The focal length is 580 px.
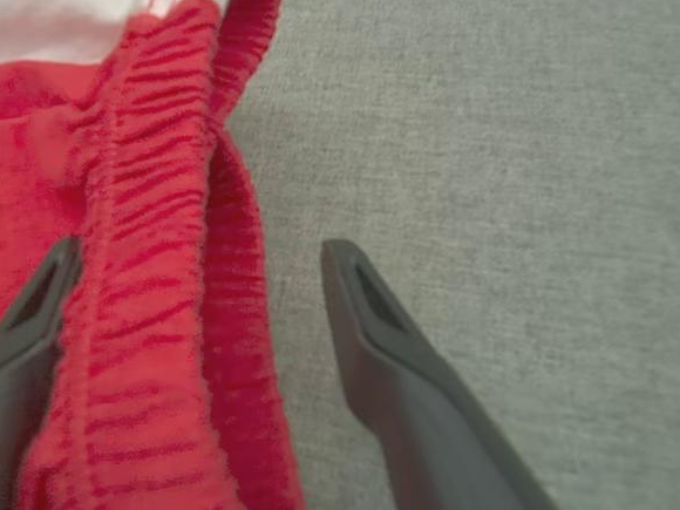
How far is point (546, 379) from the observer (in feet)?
0.389

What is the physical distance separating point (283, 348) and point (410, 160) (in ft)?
0.190

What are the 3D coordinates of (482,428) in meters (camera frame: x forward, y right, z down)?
(0.077, 0.016, 0.020)

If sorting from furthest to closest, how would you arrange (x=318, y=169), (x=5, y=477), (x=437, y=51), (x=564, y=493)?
1. (x=437, y=51)
2. (x=318, y=169)
3. (x=564, y=493)
4. (x=5, y=477)

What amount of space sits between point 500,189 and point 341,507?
0.078 m

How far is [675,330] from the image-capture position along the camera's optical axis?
0.413 feet

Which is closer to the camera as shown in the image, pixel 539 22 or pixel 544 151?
pixel 544 151

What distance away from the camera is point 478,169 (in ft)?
0.480

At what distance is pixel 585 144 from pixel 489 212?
0.032 m

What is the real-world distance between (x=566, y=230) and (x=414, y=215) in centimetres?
3.0

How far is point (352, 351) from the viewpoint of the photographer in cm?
9.1

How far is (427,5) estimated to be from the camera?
0.611 feet

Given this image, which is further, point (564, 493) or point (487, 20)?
point (487, 20)

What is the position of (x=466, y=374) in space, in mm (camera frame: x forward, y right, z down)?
(117, 22, 22)

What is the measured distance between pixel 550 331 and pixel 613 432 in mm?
19

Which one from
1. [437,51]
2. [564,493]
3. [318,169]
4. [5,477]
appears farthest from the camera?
[437,51]

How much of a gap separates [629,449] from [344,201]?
0.069m

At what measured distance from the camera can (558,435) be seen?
0.113m

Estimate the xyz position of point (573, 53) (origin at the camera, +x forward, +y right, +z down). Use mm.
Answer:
(173, 62, -55)

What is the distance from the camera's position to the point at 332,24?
0.179m

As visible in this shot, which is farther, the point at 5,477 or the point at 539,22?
the point at 539,22

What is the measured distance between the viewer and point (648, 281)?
13.1 cm

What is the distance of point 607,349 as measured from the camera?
123 millimetres
